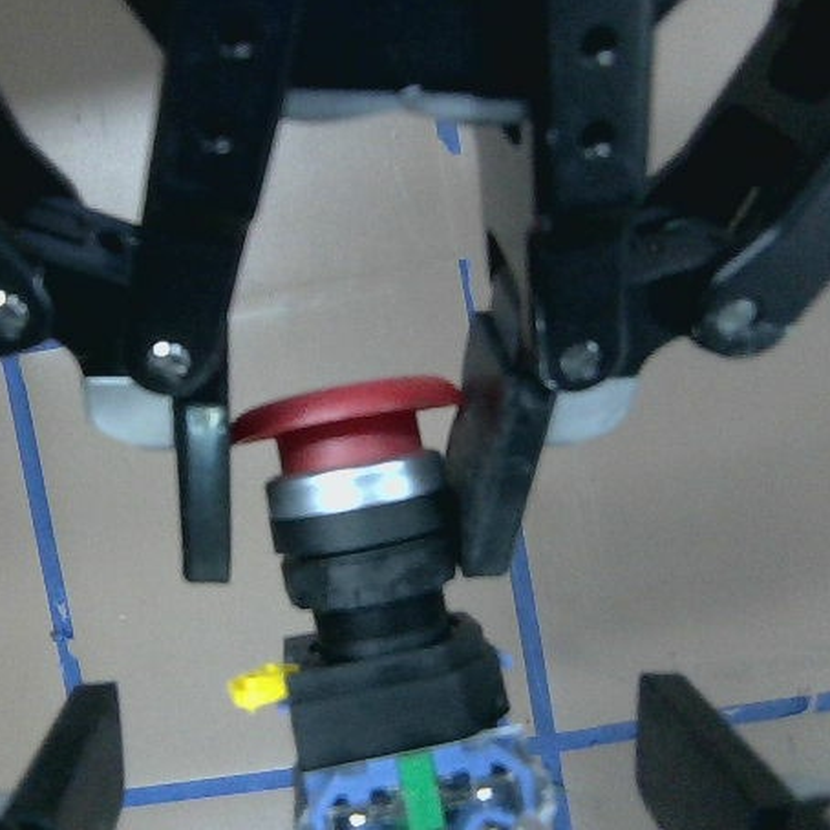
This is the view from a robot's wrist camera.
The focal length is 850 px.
Q: How far off is the blue-white block at pixel (426, 798) from the hand's fingertips? [centimetres] A rough figure will do. Tell me briefly.
A: Around 4 centimeters, I'd say.
